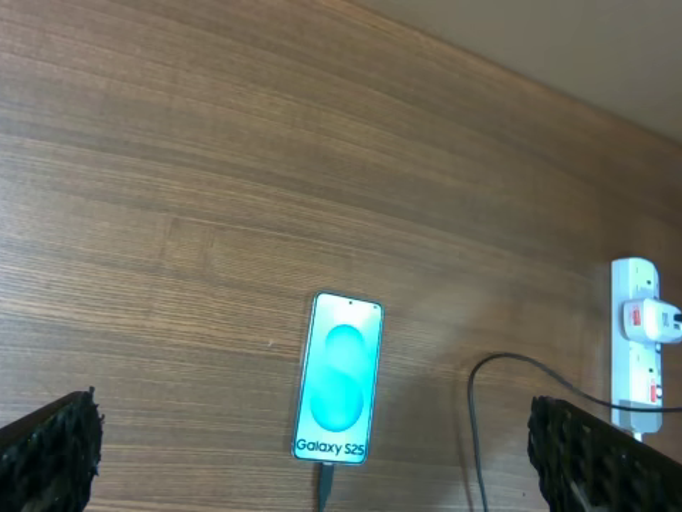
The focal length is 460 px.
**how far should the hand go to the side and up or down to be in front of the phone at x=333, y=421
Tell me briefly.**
The move is 9 mm to the right and 237 mm down.

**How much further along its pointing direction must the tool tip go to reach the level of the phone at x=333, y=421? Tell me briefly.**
230 mm more.

